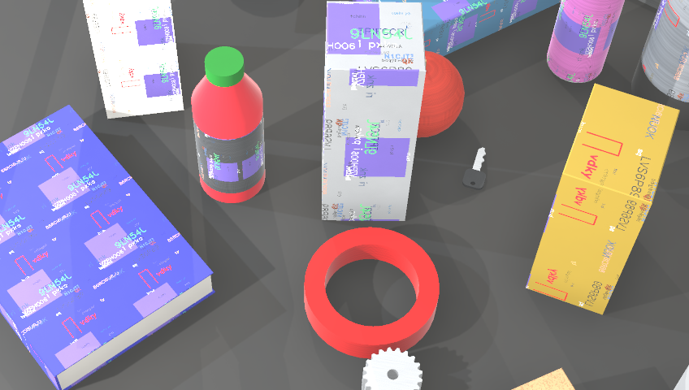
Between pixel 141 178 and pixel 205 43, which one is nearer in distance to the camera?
pixel 141 178

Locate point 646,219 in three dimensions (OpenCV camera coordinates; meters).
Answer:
(0.261, 0.021, 1.044)

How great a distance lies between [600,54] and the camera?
1.09 m

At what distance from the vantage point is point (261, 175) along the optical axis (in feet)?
3.39

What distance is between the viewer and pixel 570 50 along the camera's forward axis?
42.91 inches

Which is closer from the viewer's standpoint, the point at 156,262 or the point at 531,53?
the point at 156,262

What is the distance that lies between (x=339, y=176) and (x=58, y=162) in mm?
240

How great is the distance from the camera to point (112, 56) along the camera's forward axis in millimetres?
1016

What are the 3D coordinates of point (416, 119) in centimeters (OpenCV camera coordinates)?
(5.4, -5.7, 91.5)

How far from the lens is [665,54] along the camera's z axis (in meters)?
1.04

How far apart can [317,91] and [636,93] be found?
29.3cm

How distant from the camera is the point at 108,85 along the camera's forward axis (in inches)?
41.20

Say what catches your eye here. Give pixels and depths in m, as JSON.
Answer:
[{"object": "box", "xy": [370, 108], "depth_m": 0.904}, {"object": "key", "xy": [475, 173], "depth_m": 1.062}]

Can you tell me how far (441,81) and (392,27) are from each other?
15.5cm

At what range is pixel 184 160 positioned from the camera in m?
1.06

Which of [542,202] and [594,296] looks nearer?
[594,296]

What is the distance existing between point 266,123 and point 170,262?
0.18 m

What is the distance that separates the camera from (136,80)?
104.8cm
